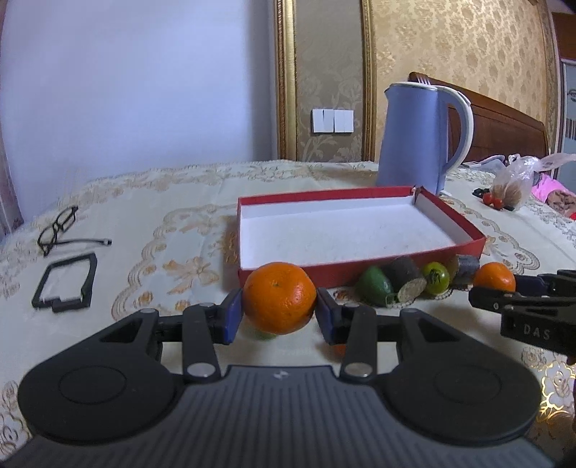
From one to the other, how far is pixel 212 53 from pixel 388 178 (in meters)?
0.78

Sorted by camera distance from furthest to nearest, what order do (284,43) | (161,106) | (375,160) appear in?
1. (375,160)
2. (161,106)
3. (284,43)

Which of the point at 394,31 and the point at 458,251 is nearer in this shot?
the point at 458,251

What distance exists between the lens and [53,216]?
450 mm

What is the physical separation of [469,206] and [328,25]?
81.8 centimetres

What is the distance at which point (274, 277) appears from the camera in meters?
0.13

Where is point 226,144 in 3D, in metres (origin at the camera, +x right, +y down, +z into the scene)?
(-0.207, -0.320, 0.979)

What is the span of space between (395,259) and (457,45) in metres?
1.50

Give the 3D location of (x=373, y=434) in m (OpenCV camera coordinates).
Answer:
(0.019, 0.041, 0.040)

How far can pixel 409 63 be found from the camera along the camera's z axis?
37.93 inches

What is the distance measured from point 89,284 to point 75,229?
0.711ft

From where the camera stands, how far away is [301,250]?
0.33 metres

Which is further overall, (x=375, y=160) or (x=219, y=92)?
(x=375, y=160)

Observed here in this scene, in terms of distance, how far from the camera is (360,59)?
871 millimetres

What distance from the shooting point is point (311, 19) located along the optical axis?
0.76 m

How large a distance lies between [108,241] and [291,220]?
28.2 centimetres

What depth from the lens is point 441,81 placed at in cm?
100.6

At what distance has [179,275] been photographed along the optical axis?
11.26 inches

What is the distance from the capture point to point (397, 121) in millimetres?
456

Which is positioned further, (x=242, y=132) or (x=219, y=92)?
(x=242, y=132)

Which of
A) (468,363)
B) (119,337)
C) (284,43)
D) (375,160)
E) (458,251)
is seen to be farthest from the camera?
(375,160)

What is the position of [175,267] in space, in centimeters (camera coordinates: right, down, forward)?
(-12.4, 4.7, 29.9)

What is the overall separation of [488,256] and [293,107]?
2.584ft
